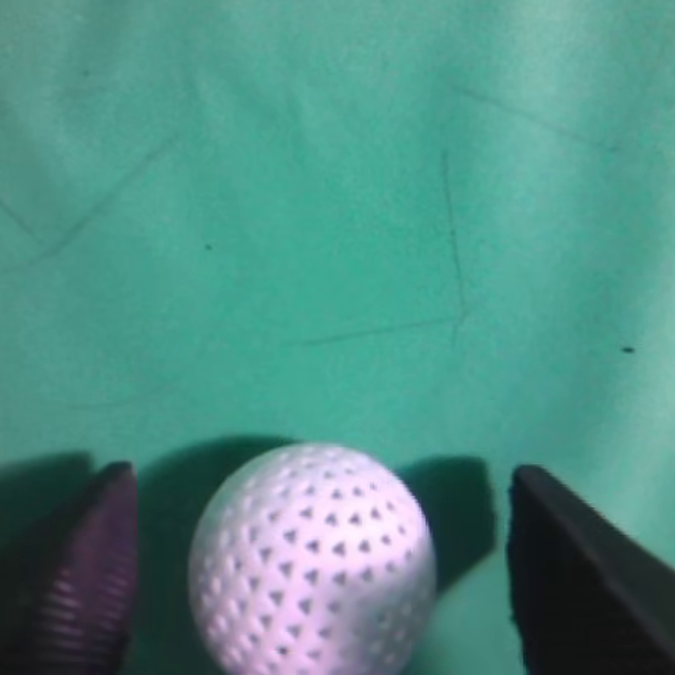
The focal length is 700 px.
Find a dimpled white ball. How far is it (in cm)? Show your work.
Position in the image: (313, 575)
Edges: (189, 558), (433, 558)
Size in the image = 433 - 189 = 244 px
True size ~ 3.8 cm
Depth = focal length * true size / size in the image = 700 * 3.8 / 244 = 10.9 cm
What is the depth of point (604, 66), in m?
0.126
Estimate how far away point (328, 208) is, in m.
0.132
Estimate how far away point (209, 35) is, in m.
0.129
